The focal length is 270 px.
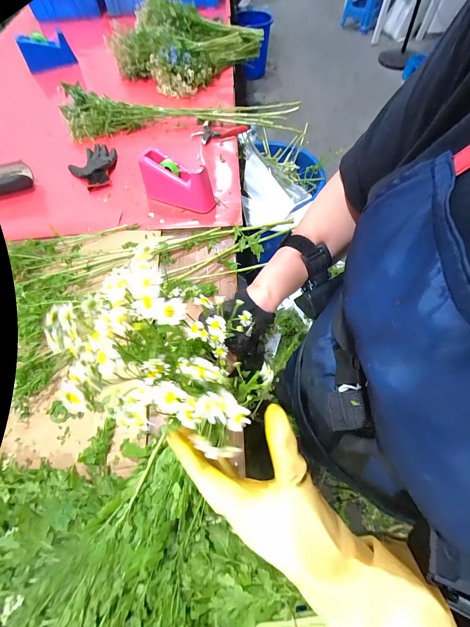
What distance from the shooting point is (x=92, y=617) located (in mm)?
290

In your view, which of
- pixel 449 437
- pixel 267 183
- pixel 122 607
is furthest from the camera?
pixel 267 183

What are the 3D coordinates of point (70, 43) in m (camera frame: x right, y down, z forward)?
(-0.779, -1.279, 1.270)

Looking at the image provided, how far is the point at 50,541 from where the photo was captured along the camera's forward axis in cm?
33.1

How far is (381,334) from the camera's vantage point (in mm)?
184

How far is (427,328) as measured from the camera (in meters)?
0.15

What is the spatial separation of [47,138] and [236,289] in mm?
1159

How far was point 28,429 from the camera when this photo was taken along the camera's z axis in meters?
0.48

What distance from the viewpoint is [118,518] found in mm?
336

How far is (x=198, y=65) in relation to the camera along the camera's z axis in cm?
104.8

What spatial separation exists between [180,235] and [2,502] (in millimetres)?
594

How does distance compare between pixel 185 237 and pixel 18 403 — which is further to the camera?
pixel 185 237

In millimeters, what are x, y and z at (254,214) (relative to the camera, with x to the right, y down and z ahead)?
(77, -388, 1049)

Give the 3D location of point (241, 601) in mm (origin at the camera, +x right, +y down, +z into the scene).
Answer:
(8, 360, 336)

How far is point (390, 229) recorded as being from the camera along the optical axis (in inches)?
7.51

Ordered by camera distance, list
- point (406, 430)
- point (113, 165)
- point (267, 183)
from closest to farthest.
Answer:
point (406, 430) → point (113, 165) → point (267, 183)

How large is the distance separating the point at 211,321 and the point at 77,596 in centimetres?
33.7

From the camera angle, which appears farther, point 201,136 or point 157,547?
point 201,136

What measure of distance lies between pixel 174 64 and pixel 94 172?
61.3 cm

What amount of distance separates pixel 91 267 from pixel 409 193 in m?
0.65

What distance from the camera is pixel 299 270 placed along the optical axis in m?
0.34

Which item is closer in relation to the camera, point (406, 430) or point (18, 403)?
point (406, 430)

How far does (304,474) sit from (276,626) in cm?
28.8
